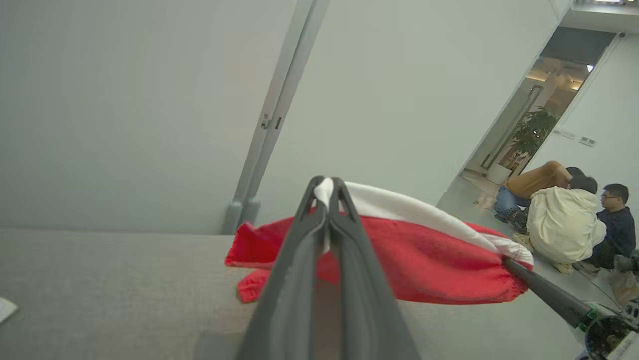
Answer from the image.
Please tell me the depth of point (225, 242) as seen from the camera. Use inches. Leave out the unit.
14.3
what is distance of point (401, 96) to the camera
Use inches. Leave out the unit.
28.8
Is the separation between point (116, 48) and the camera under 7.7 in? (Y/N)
N
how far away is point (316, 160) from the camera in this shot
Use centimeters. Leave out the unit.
72.2
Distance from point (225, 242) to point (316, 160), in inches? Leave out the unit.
16.1
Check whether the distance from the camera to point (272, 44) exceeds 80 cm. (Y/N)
N
